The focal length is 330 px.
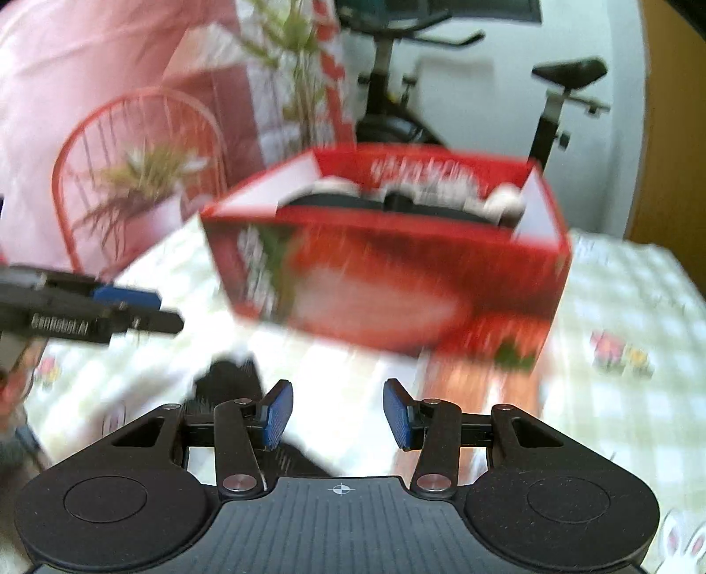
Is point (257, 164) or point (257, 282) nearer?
point (257, 282)

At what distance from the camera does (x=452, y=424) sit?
7.9 centimetres

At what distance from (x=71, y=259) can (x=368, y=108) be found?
1.050 meters

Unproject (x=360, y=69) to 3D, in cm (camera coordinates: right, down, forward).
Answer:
(8.0, -86.3, 96.2)

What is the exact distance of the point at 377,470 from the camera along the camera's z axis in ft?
0.686

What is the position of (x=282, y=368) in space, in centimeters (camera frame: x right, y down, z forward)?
(-5.1, 5.5, 29.6)

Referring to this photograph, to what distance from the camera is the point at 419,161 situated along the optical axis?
0.379m

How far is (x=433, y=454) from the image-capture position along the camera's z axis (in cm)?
6.6

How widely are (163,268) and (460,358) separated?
18.04 inches

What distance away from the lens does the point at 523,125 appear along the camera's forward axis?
0.959m

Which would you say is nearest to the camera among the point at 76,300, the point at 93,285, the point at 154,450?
the point at 154,450

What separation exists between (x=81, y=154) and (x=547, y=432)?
70.8 cm

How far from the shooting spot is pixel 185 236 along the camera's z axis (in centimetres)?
57.0

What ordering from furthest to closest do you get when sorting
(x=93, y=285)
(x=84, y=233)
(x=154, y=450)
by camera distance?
(x=84, y=233), (x=93, y=285), (x=154, y=450)

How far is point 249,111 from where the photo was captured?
0.694m

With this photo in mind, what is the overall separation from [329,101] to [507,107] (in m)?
0.682

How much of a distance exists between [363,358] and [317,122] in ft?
2.785

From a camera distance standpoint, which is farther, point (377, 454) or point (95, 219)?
point (95, 219)

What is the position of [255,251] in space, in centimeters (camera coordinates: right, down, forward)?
(-7.2, -4.9, 27.7)

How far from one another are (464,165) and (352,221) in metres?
0.231

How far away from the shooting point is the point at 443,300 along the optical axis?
22.5 centimetres

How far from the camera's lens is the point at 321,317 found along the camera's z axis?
0.965 feet

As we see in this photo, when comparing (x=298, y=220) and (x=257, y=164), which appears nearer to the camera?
(x=298, y=220)
